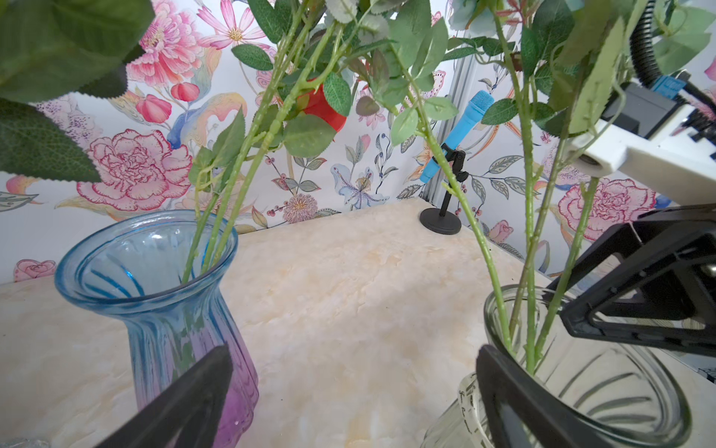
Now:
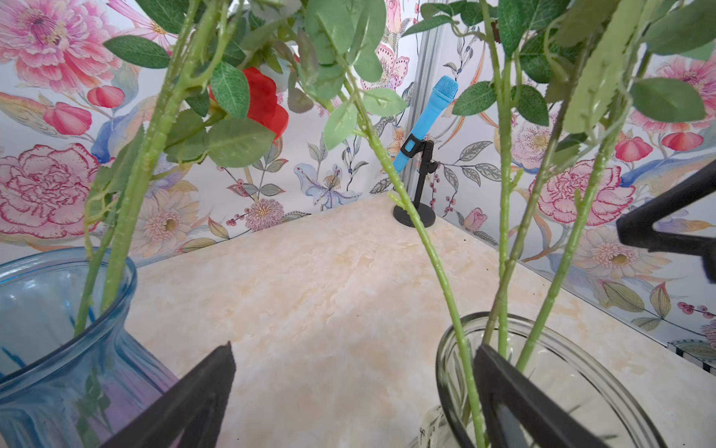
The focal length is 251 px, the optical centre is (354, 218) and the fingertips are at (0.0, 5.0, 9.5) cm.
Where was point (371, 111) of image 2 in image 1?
[430, 116]
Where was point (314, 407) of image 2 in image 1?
[348, 382]
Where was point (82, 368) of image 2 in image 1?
[179, 311]
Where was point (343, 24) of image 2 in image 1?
[408, 44]
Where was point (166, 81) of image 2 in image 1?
[272, 82]
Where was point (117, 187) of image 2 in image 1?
[221, 164]
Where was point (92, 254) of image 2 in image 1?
[199, 216]
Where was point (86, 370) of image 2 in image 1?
[181, 314]
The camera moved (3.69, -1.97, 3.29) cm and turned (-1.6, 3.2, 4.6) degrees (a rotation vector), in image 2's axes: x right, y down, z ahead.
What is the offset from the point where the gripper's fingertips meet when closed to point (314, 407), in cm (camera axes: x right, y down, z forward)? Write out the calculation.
Match in image 1: (348, 382)
Lens distortion: small
With the camera's turn undone = (348, 382) rotated by (1.6, -3.2, -4.6) degrees = (347, 373)
Parallax in y = 373 − 407 = -34 px
Pixels from centre = 373 − 218 = 155 px
Depth = (focal length × move down − pixels from centre × move ahead) / parallax = (251 × (-1.97) − 155 × 3.29) / (-34) = (-494.47 − 509.95) / (-34) = -1004.42 / (-34) = 29.5 cm
Right of the camera ≈ -4.7 cm
Down from the camera ≈ 20.8 cm
Offset = (right, down, depth) − fingertips = (-4.7, 20.8, 29.5) − (0.0, 5.0, 9.5) = (-4.7, 15.8, 20.0) cm
Would the fingertips close on that exact spot? no
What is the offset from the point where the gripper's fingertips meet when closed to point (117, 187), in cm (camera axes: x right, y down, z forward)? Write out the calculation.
Match in image 1: (221, 164)
Lens distortion: small
With the camera's turn undone = (221, 164) rotated by (1.6, -3.2, -4.6) degrees = (197, 167)
Parallax in x = 197 − 117 = 80 px
Pixels from centre = 197 − 354 = -157 px
Depth = (focal length × move right − pixels from centre × move ahead) / parallax = (251 × 3.69 − (-157) × 3.29) / 80 = (926.19 − (-516.53)) / 80 = 1442.72 / 80 = 18.0 cm
Right of the camera = (x − centre x) × depth / focal length = (117 − 354) × 18.0 / 251 = -17.0 cm
Down from the camera = (y − centre y) × depth / focal length = (187 − 218) × 18.0 / 251 = -2.2 cm
Offset = (right, down, depth) − fingertips = (-17.0, -2.2, 18.0) − (0.0, 5.0, 9.5) = (-17.0, -7.2, 8.5) cm
Would the fingertips close on that exact spot? no
